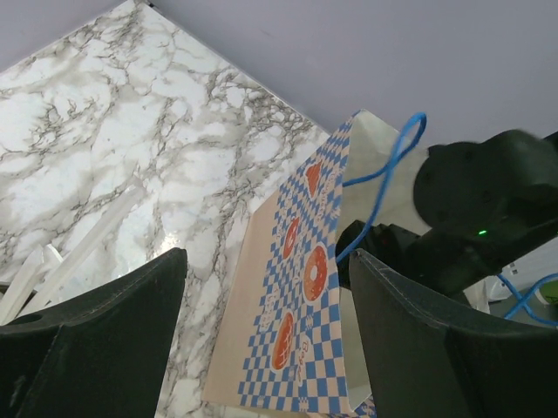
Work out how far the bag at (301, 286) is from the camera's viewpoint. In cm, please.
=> 29.4cm
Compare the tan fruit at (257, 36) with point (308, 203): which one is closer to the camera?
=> I can't see the tan fruit here.
